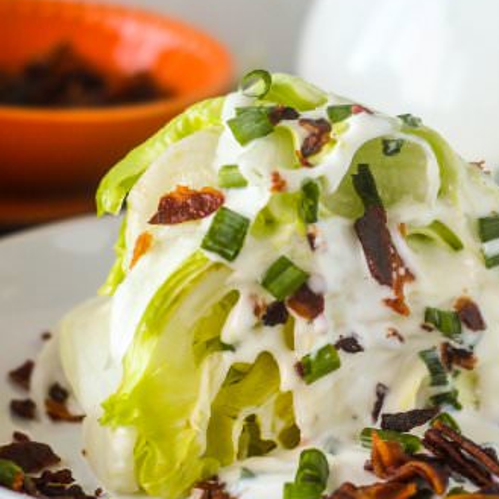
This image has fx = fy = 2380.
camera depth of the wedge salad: 0.595m
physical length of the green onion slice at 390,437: 0.015m
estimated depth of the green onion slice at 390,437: 0.582m
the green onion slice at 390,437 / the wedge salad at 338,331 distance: 0.031m
